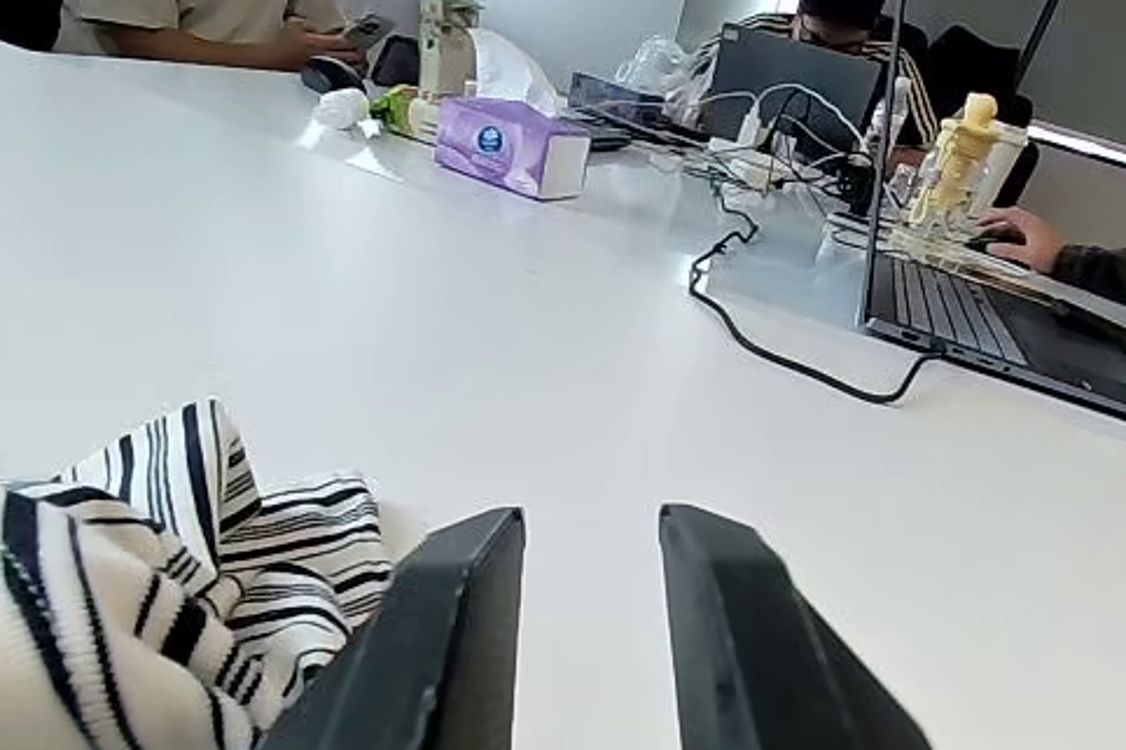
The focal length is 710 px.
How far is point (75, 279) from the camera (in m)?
0.324
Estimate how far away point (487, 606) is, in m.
0.077
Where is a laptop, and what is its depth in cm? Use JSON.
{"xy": [1022, 346], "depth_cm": 62.0}
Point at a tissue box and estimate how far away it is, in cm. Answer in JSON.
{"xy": [508, 146], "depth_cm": 69.9}
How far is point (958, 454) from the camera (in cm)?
40.9
